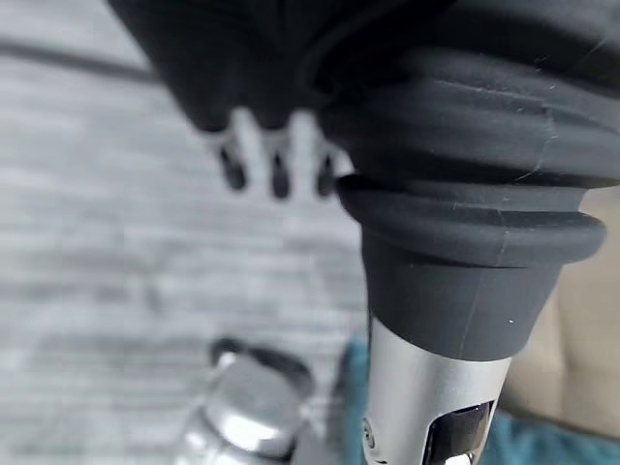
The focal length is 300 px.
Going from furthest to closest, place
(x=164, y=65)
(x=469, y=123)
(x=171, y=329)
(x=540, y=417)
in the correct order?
(x=171, y=329) > (x=540, y=417) > (x=164, y=65) > (x=469, y=123)

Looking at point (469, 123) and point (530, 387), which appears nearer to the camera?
point (469, 123)

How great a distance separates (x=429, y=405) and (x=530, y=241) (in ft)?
0.21

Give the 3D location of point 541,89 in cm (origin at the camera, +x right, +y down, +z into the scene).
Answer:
(4.8, -3.4, 6.5)

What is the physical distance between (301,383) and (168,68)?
0.55 metres

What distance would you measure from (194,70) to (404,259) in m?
0.08

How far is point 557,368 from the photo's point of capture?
15.53 inches

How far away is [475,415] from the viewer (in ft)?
0.33

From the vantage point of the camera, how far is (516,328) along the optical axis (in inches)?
3.53

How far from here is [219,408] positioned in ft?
0.85

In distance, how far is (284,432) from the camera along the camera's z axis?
261 millimetres

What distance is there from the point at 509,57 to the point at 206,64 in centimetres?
7.5

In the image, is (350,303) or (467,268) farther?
(350,303)

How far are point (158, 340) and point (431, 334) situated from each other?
0.56 meters

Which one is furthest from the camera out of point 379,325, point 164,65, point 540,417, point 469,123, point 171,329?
point 171,329

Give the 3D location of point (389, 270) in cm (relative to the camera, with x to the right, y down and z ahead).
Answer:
(2.3, 0.6, 9.3)

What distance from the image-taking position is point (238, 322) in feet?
1.83

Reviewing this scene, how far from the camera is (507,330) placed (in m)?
0.09

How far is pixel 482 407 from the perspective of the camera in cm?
10.1

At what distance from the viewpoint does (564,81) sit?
0.06 metres

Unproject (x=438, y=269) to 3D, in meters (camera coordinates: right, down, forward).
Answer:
(0.034, 0.006, 0.084)

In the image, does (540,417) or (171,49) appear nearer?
(171,49)

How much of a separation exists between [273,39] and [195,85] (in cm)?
3.4
